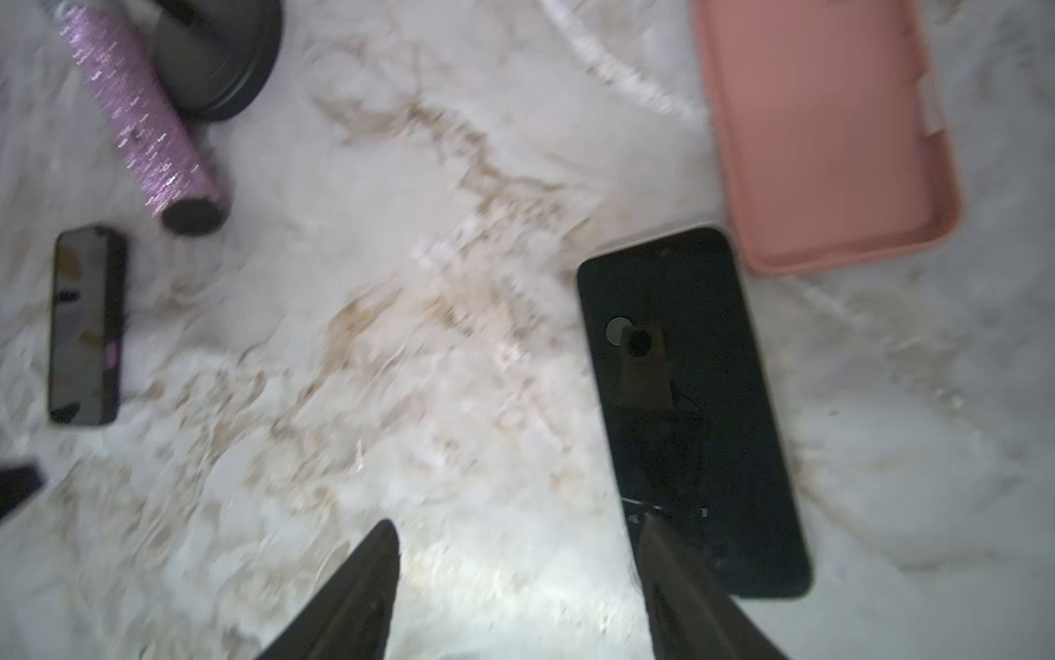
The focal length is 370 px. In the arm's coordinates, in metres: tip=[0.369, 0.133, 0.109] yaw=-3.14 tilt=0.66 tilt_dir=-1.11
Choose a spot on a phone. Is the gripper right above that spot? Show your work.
Phone: at (690, 422)
Going straight down, the gripper lands at: (578, 459)
Error right in the picture ≈ 0.050 m
Error up in the picture ≈ 0.020 m
Picture right, in the arm's axes = (cos(yaw), sin(yaw)) = (cos(-3.14), sin(-3.14)) = (-1.000, -0.002)
Picture up, in the arm's axes = (-sin(yaw), cos(yaw)) = (0.002, -1.000)
Move = error right * picture right + error up * picture up = 0.050 * (-1.000, -0.002) + 0.020 * (0.002, -1.000) = (-0.050, -0.020) m
New position = tip + move = (0.369, 0.133) + (-0.050, -0.020) = (0.319, 0.113) m
Distance to move = sqrt((-0.050)^2 + (-0.020)^2) = 0.054 m
Lined up (within 0.02 m)? 0.054 >= 0.02, so no
